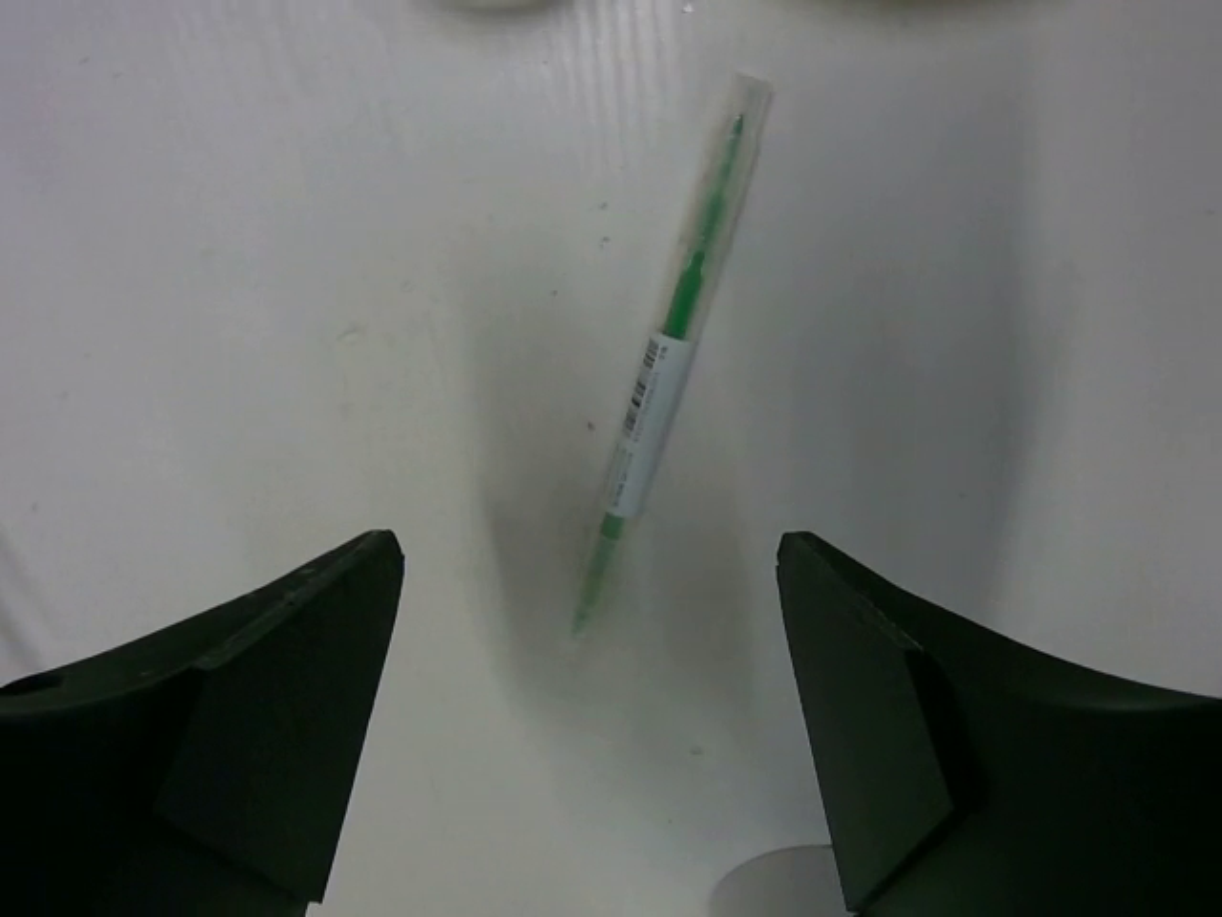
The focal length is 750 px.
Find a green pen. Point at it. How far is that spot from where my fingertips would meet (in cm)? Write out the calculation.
Where the fingertips would meet: pixel (586, 551), depth: about 14.9 cm
Green pen: pixel (718, 199), depth: about 15.7 cm
Forward = object depth - fingertip depth = 15.7 - 14.9 = 0.8 cm
Right of the fingertips: about 2.7 cm
Down from the fingertips: about -7.3 cm
Straight-line distance = sqrt(forward^2 + right^2 + down^2) = sqrt(0.8^2 + 2.7^2 + (-7.3)^2) = 7.8 cm
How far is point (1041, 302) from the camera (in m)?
0.160
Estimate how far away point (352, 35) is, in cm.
14.9
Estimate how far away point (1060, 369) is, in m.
0.166
